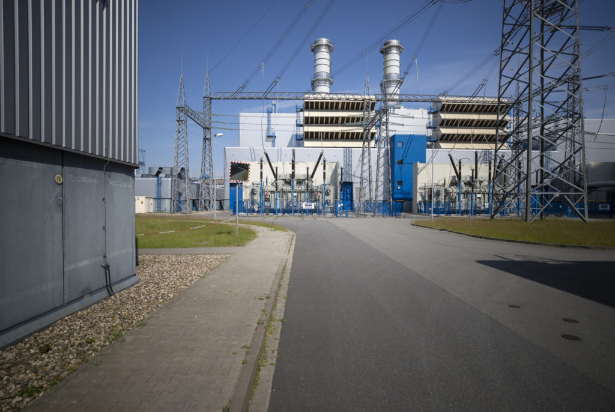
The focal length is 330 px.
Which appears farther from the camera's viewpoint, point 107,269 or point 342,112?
point 342,112

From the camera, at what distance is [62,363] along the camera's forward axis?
3.61 metres

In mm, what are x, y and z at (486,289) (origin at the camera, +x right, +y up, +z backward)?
(3567, -1667, -6629)

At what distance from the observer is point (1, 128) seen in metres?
3.87

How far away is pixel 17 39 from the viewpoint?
162 inches

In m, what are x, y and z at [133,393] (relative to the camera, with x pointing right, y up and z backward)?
(-1.51, -1.62, -2.89)

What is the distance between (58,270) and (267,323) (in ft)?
10.4

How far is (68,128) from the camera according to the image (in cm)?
503

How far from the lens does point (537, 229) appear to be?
59.8 feet

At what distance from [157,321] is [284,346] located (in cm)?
189

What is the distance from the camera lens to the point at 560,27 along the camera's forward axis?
24641mm

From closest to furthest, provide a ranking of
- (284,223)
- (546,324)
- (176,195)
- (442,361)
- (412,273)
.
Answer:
(442,361) < (546,324) < (412,273) < (284,223) < (176,195)

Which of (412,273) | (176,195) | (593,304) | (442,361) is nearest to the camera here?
(442,361)

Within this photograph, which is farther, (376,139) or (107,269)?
(376,139)

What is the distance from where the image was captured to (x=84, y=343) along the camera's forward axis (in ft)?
13.5

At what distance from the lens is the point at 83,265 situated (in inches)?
217

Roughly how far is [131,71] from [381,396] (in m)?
7.36

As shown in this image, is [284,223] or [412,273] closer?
[412,273]

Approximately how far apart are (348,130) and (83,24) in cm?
5476

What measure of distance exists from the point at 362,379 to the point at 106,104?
6.12 m

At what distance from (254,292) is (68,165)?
12.0 feet

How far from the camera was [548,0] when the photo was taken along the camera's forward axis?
2414 cm

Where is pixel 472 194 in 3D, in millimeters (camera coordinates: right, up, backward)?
(19546, 1389, -39500)
